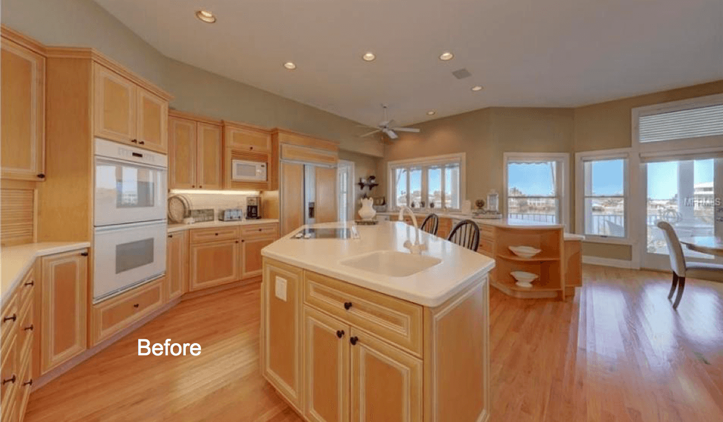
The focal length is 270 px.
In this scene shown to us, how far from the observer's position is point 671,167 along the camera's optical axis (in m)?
4.39

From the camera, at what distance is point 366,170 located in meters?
6.79

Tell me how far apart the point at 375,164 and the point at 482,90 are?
318 cm

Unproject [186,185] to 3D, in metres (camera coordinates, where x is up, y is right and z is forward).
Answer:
(0.32, -2.17, 3.33)

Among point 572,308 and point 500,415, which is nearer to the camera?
point 500,415

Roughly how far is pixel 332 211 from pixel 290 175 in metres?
1.06

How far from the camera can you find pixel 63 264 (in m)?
1.82

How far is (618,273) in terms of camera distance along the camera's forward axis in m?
4.41

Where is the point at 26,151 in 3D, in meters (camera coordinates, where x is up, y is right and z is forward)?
(0.39, -2.24, 1.80)

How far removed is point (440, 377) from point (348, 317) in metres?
0.42

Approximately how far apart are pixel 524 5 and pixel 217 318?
4.20 meters

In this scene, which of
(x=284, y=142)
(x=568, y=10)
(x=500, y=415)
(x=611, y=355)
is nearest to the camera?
(x=500, y=415)

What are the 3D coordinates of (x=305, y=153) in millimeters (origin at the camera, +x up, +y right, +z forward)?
(930, -915, 4391)

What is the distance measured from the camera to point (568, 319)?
8.91 feet

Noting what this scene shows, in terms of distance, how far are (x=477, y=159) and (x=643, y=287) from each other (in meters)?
3.08

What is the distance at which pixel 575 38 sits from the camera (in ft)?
9.86

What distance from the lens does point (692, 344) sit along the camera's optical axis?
2213 millimetres

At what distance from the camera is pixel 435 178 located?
614 cm

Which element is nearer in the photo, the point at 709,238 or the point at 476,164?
the point at 709,238

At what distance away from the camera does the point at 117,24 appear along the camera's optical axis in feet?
8.91

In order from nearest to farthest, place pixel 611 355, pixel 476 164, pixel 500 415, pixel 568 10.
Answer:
pixel 500 415 < pixel 611 355 < pixel 568 10 < pixel 476 164

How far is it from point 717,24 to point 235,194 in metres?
5.95
